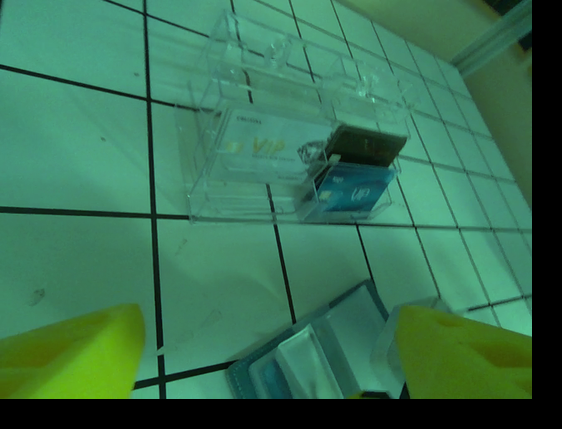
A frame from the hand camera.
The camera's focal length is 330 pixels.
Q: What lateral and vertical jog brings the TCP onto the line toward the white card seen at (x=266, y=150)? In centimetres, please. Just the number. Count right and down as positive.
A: (-0.1, -0.1)
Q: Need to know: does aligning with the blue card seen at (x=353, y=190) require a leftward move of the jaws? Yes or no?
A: no
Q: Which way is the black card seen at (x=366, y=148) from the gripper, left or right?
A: right
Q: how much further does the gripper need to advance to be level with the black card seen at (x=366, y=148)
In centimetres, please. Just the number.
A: 20.2
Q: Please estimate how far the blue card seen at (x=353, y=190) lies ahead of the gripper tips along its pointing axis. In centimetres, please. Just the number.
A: 20.0
